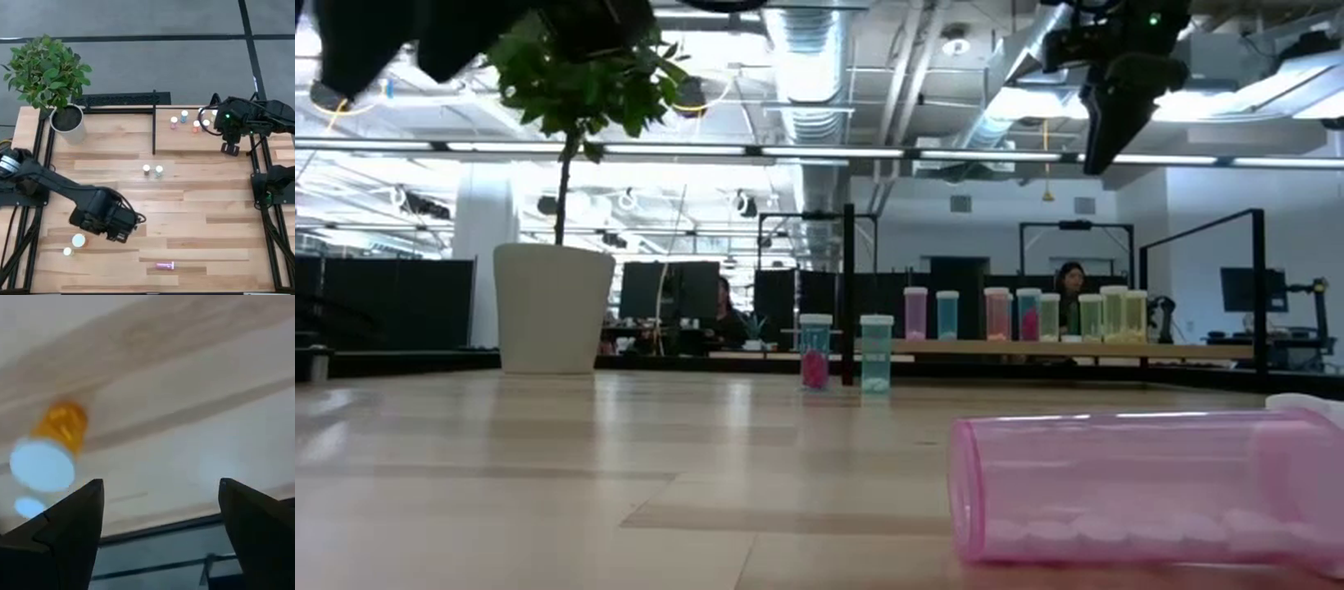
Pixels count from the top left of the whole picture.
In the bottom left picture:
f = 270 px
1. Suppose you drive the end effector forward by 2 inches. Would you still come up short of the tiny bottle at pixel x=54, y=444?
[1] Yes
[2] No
1
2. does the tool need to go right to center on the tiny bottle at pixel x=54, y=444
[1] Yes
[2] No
2
